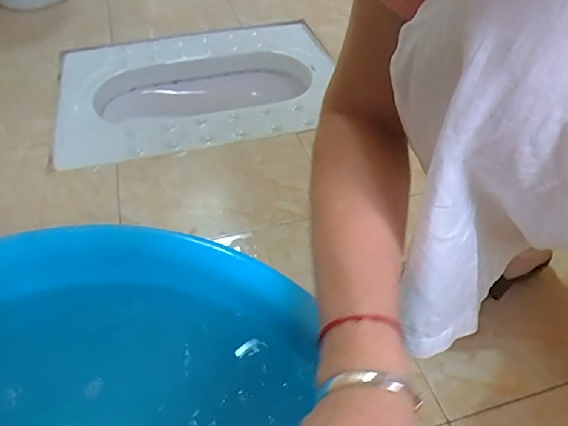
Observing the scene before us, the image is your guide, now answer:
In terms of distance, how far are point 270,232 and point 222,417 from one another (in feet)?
1.070

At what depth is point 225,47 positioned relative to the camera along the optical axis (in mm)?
1052

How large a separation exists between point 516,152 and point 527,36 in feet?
0.174

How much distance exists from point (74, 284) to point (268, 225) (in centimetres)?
28.8

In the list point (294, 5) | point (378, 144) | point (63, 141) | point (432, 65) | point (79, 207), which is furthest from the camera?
point (294, 5)

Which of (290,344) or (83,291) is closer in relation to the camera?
(290,344)

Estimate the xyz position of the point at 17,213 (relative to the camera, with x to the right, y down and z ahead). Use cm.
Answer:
(-37.2, 0.1, 63.6)

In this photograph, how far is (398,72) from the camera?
239mm

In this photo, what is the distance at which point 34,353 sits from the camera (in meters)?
0.373

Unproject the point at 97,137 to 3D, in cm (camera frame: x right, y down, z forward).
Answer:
(-34.1, -13.9, 83.5)

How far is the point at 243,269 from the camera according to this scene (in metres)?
0.371

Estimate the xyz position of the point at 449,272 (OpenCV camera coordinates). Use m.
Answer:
(0.107, 0.039, 0.296)

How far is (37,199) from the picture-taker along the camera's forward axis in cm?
66.7

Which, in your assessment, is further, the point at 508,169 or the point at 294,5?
the point at 294,5

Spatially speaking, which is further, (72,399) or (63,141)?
(63,141)

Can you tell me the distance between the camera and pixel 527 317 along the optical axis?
519 mm

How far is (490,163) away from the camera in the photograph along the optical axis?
22.0cm

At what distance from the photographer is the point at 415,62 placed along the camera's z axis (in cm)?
22.1

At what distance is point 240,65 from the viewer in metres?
1.058

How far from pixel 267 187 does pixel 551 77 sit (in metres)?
0.525

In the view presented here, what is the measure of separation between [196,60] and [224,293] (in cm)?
78.3

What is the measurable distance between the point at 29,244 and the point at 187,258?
0.441ft

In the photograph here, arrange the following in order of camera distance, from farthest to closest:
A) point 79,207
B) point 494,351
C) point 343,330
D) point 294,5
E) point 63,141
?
point 294,5 → point 63,141 → point 79,207 → point 494,351 → point 343,330
